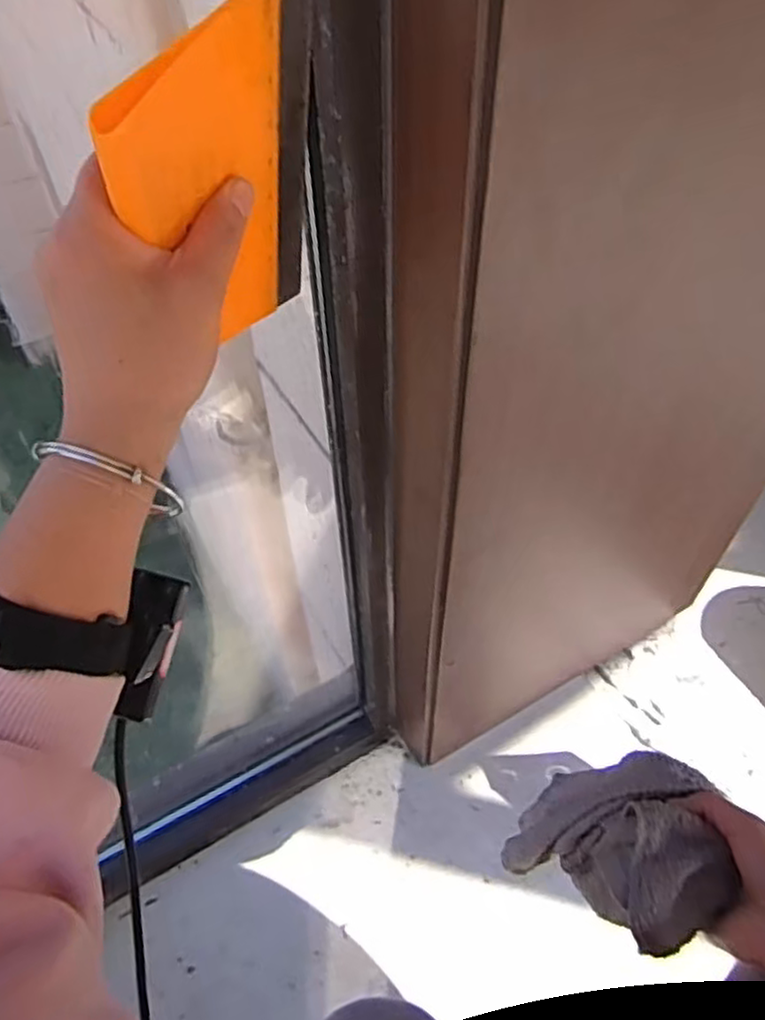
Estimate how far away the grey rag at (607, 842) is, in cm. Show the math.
Edges: (547, 785), (740, 904)
True size ~ 18.1 cm
Size in pixels = sqrt((740 - 547)**2 + (904 - 785)**2) = 227 px
Focal length ~ 690 px
Distance from the camera = focal length * true size / size in pixels = 690 * 18.1 / 227 = 55.0 cm
